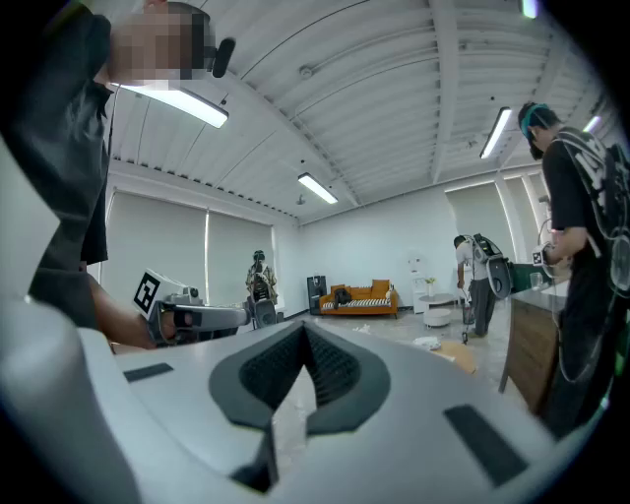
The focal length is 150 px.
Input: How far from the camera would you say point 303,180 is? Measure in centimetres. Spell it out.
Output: two hundred twelve centimetres
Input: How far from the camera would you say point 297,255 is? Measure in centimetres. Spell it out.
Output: four hundred forty-one centimetres
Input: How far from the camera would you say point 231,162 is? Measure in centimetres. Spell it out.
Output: one hundred ninety-four centimetres
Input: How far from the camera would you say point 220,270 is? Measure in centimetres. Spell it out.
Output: two hundred fifty-eight centimetres
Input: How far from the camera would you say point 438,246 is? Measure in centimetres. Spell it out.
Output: two hundred sixty-four centimetres
